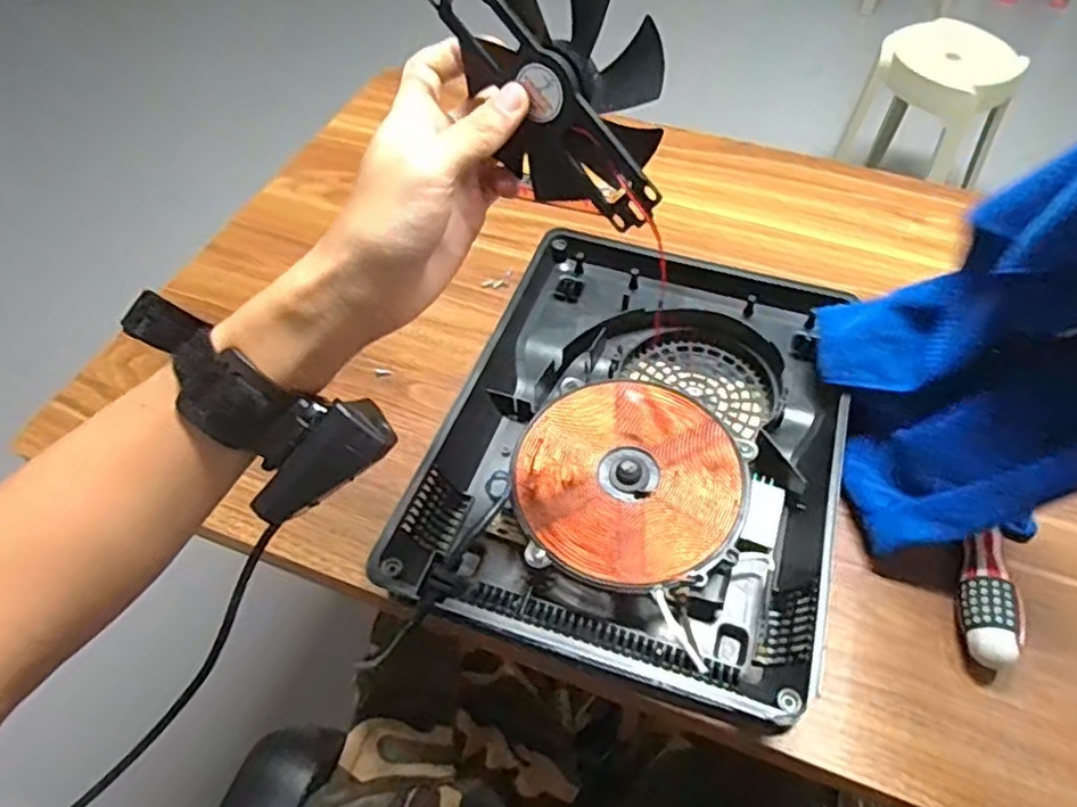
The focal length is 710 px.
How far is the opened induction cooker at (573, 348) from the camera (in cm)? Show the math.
Edges: (378, 537), (818, 684)
True span ≈ 34.1 cm
Span in pixels = sqrt((818 - 378)^2 + (684 - 537)^2) = 464 px
Distance = focal length * true span / span in pixels = 710 * 34.1 / 464 = 52.2 cm
